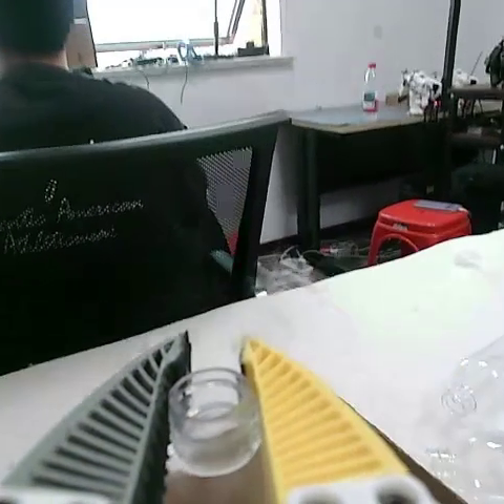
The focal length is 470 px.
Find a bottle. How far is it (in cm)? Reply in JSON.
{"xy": [370, 102], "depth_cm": 205.7}
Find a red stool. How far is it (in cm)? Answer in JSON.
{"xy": [418, 223], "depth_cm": 162.8}
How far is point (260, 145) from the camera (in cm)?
57.0
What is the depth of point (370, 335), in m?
0.43
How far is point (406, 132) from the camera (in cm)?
232.1
